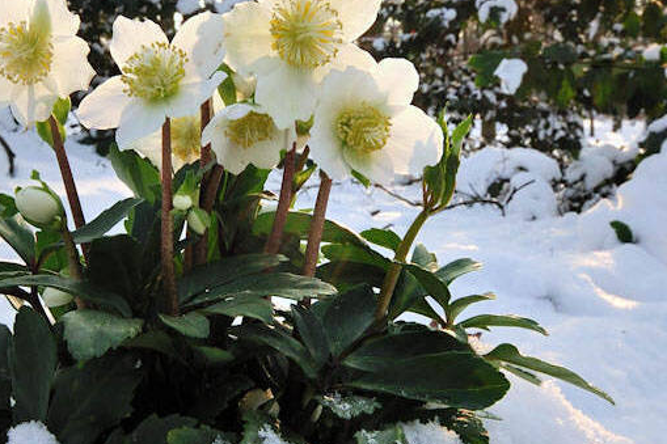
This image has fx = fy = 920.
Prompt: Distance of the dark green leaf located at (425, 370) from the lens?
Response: 428 mm.

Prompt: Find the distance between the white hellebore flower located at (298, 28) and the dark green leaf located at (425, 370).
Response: 168 mm.

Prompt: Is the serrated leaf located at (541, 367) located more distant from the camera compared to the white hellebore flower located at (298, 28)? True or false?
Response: True.

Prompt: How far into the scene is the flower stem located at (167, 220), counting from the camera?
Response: 418 mm.

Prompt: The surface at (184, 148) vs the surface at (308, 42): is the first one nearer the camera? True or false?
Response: False.

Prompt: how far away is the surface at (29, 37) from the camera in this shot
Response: 423 mm.

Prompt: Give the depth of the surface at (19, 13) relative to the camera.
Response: 430 mm.

